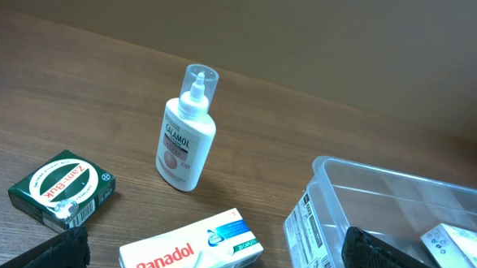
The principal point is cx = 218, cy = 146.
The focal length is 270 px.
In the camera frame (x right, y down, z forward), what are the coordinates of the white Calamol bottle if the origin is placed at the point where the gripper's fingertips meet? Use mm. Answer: (-27, -50, 154)
